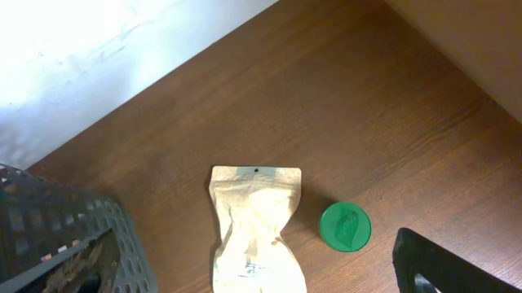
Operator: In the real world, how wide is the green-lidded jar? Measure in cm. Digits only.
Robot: 6.5
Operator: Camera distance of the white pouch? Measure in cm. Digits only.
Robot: 40.5
